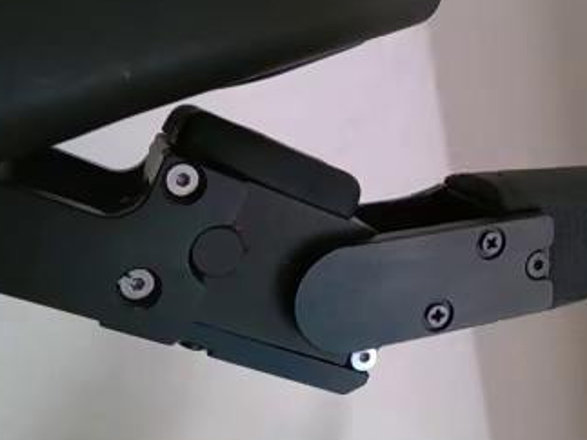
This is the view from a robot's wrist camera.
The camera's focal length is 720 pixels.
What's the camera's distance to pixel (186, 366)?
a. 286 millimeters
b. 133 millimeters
a.
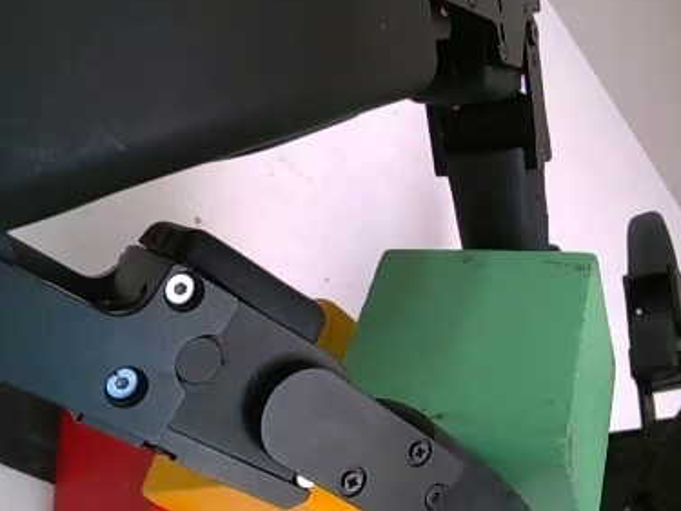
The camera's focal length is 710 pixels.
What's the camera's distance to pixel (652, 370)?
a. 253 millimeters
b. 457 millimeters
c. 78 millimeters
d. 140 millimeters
a.
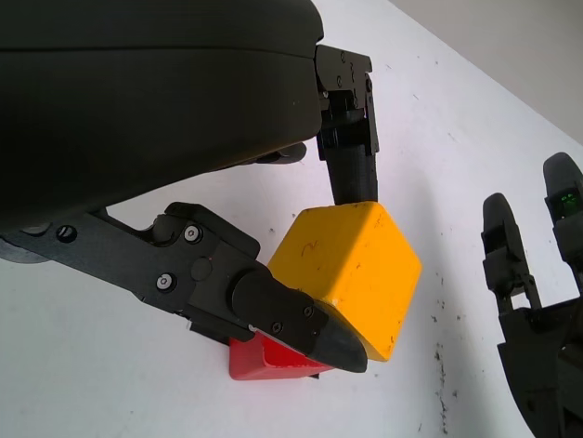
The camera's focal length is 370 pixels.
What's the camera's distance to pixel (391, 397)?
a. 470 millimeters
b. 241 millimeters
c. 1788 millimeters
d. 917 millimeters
b.
